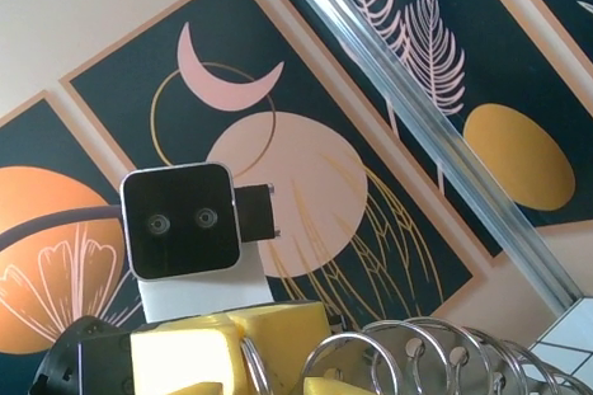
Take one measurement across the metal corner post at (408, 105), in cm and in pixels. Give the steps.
Physical size: about 5.2 cm
Edges: (397, 114), (425, 92)
Size in the image = sqrt((425 - 397)^2 + (114 - 92)^2) = 36 px
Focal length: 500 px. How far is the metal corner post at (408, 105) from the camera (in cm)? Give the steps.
Depth = focal length * physical size / size in the image = 500 * 5.2 / 36 = 72.2 cm
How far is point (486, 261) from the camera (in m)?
0.782
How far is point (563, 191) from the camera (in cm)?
66.1
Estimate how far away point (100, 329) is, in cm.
26.5
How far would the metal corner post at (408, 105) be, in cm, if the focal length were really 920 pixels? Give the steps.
Depth = focal length * physical size / size in the image = 920 * 5.2 / 36 = 132.9 cm
